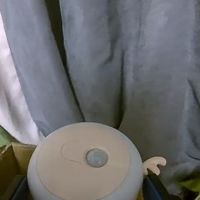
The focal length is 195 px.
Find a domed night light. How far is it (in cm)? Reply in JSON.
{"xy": [82, 174], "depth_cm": 9.2}
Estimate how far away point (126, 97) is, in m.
0.315
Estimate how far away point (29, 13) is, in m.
0.232
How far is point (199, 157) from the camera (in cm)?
37.8
